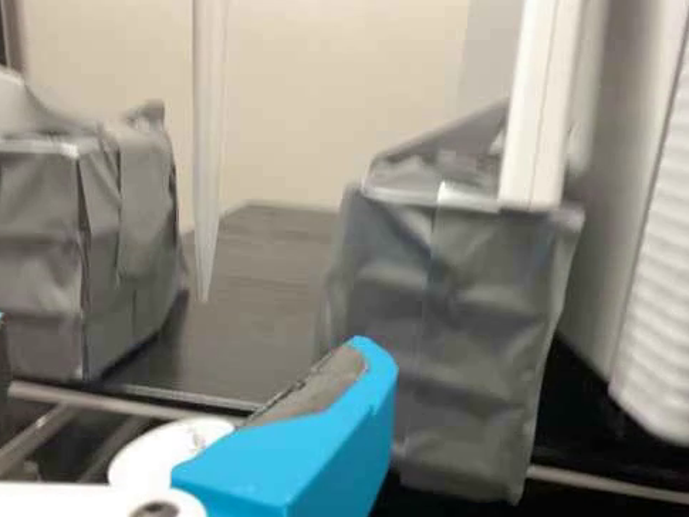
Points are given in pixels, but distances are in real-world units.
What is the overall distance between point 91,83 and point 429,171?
0.97 m

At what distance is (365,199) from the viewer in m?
0.23

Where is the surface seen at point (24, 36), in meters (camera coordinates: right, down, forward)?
(-0.528, -0.367, 1.067)

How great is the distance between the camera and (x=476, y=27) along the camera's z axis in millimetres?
499

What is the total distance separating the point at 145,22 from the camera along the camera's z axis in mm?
1011

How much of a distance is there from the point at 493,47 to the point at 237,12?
628 mm

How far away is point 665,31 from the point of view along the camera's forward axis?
0.22m

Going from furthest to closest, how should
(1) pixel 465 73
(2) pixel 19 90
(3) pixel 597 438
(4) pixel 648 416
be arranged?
(1) pixel 465 73 > (2) pixel 19 90 > (3) pixel 597 438 > (4) pixel 648 416

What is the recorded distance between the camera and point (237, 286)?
1.561ft

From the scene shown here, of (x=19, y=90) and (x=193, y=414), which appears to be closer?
(x=193, y=414)

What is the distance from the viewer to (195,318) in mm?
404

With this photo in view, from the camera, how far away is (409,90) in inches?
36.92

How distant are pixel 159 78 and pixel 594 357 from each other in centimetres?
93.3

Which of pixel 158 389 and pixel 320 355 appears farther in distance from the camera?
pixel 158 389

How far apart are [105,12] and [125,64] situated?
0.267 feet

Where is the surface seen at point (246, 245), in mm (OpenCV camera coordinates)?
(-96, -13, 606)

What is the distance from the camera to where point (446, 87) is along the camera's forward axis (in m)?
0.93
